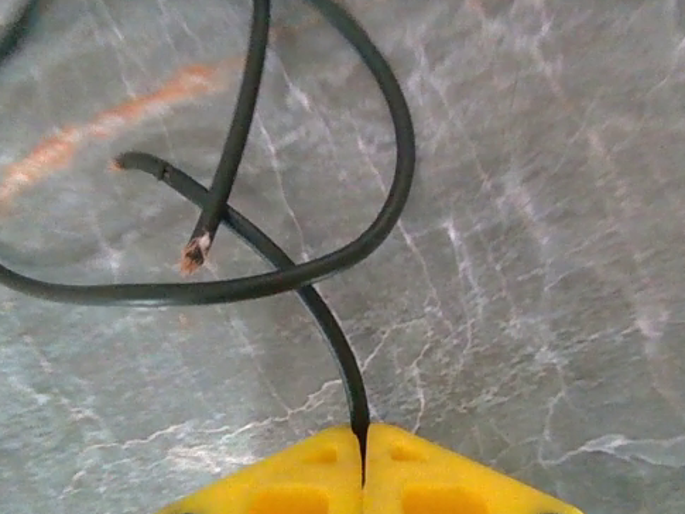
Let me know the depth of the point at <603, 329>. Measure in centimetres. about 9.0 centimetres
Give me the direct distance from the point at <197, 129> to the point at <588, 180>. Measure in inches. about 2.8 inches
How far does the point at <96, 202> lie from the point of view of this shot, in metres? about 0.113 metres
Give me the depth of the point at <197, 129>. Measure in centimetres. about 10.6 centimetres
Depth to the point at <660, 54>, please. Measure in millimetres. about 86 millimetres
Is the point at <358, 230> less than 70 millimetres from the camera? nope
